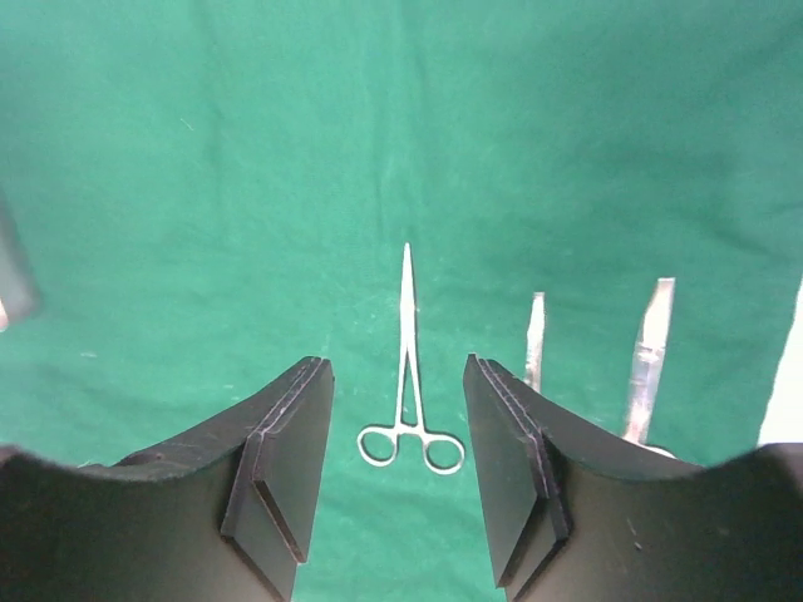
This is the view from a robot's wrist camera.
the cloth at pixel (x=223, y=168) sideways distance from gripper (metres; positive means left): +0.098
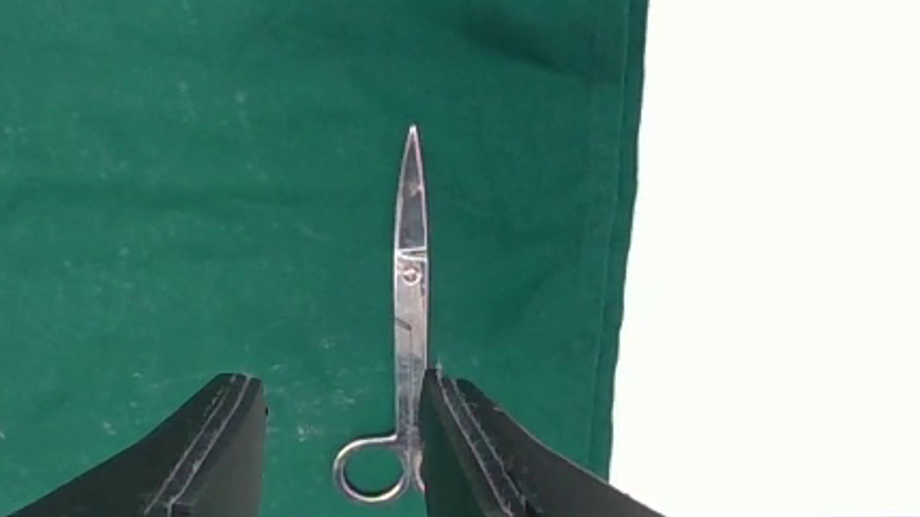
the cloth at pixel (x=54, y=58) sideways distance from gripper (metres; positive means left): +0.077
